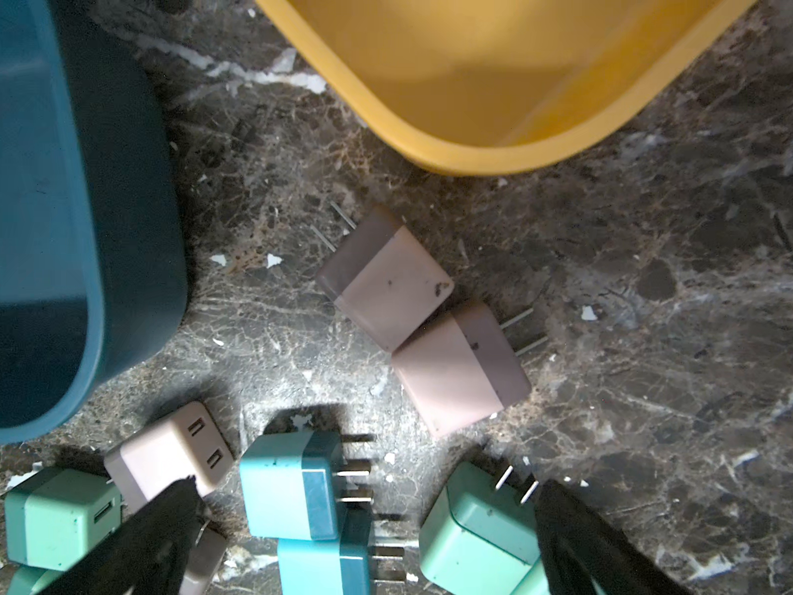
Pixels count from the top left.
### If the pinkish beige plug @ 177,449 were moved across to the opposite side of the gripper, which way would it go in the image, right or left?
right

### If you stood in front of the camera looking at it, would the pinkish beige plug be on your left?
no

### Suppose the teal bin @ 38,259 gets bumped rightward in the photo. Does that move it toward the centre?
yes

